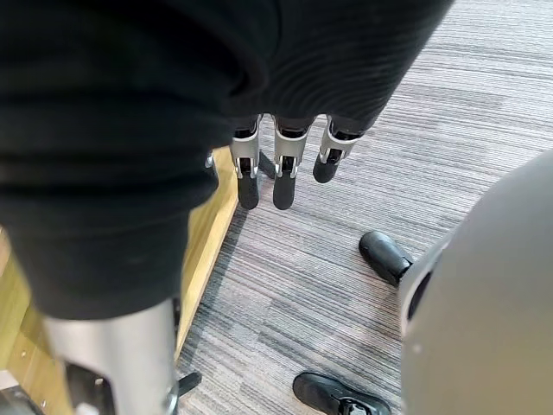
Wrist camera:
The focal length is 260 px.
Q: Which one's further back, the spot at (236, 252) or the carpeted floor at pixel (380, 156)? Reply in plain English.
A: Of the spot at (236, 252) and the carpeted floor at pixel (380, 156), the one farther from the camera is the spot at (236, 252).
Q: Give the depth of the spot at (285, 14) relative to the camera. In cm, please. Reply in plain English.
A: The spot at (285, 14) sits 4.2 centimetres from the camera.
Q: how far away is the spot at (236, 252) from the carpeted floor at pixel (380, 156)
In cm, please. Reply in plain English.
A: The distance separating the carpeted floor at pixel (380, 156) and the spot at (236, 252) is roughly 39.2 centimetres.
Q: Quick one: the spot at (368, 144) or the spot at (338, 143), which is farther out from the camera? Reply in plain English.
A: Of the spot at (338, 143) and the spot at (368, 144), the one farther from the camera is the spot at (368, 144).
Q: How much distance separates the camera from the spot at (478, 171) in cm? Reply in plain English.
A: Seen from the camera, the spot at (478, 171) lies at a depth of 48.7 centimetres.
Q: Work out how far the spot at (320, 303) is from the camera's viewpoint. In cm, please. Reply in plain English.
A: Along the camera's viewing axis, the spot at (320, 303) is 55.1 centimetres out.
